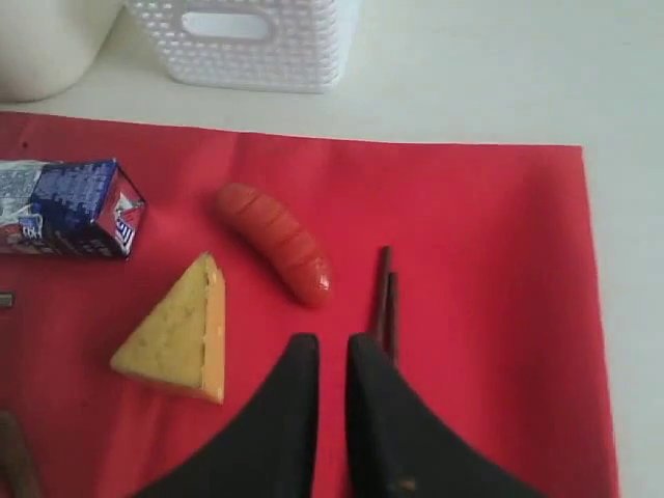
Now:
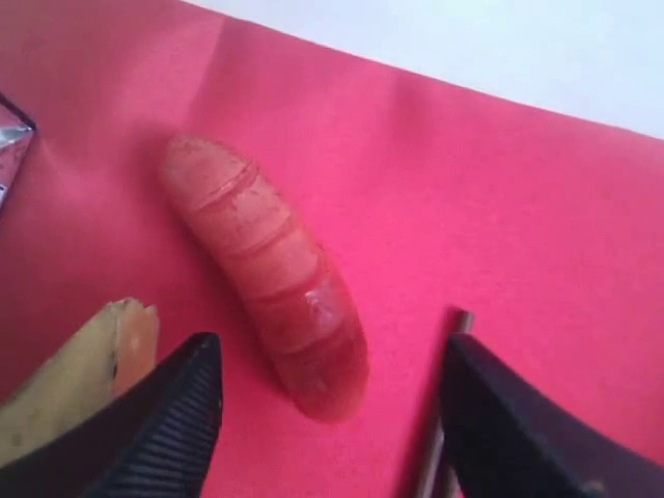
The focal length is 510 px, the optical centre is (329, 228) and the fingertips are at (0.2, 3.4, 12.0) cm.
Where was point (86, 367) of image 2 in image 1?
[194, 283]
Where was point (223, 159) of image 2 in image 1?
[245, 189]
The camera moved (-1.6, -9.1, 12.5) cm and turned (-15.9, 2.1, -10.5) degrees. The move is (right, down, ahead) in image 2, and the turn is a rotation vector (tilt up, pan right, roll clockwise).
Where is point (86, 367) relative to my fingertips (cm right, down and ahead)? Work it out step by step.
Same point in image 1: (194, 283)
Lens distortion: small
Without the rotation = (194, 283) rotated by (15.9, -2.1, 10.5) degrees = (177, 113)
Shift in y = 113 - 367 = -254 px
Pixels from centre = 113 - 228 = -115 px
Depth = (focal length * move down - pixels from centre * move ahead) / shift = (510 * (-9.1) - (-115) * 12.5) / (-254) = (-4641 - (-1437.5)) / (-254) = -3203.5 / (-254) = 12.6 cm
Right of the camera = (x - centre x) * depth / focal length = (86 - 329) * 12.6 / 510 = -6.0 cm
Down from the camera = (y - centre y) * depth / focal length = (367 - 228) * 12.6 / 510 = 3.4 cm
Offset = (right, down, depth) - fingertips = (-6.0, 3.4, 12.6) - (0.2, 3.4, 12.0) = (-6.2, 0.0, 0.6) cm
Between the fingers? no
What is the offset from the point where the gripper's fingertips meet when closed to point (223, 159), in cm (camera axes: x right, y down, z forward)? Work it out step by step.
Same point in image 1: (245, 189)
Lens distortion: small
Without the rotation = (245, 189) rotated by (15.9, -2.1, 10.5) degrees = (242, 22)
Shift in y = 22 - 159 = -137 px
Pixels from centre = 22 - 228 = -206 px
Depth = (focal length * move down - pixels from centre * move ahead) / shift = (510 * (-9.1) - (-206) * 12.5) / (-137) = (-4641 - (-2575)) / (-137) = -2066 / (-137) = 15.1 cm
Right of the camera = (x - centre x) * depth / focal length = (223 - 329) * 15.1 / 510 = -3.1 cm
Down from the camera = (y - centre y) * depth / focal length = (159 - 228) * 15.1 / 510 = -2.0 cm
Offset = (right, down, depth) - fingertips = (-3.1, -2.0, 15.1) - (0.2, 3.4, 12.0) = (-3.3, -5.4, 3.1) cm
Between the fingers? no
